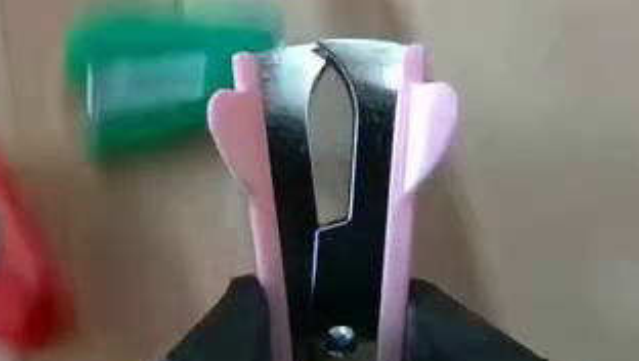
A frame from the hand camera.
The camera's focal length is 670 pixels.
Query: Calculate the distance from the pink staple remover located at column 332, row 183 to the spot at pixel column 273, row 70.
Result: 1.9cm.
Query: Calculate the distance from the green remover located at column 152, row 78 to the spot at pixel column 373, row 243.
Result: 5.0cm.
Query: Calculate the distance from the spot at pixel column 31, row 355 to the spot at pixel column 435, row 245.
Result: 7.7cm.
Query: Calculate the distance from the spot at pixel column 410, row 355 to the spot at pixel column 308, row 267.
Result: 2.0cm.
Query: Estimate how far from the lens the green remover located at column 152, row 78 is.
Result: 11.8cm.
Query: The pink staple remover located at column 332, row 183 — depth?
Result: 10.1cm.
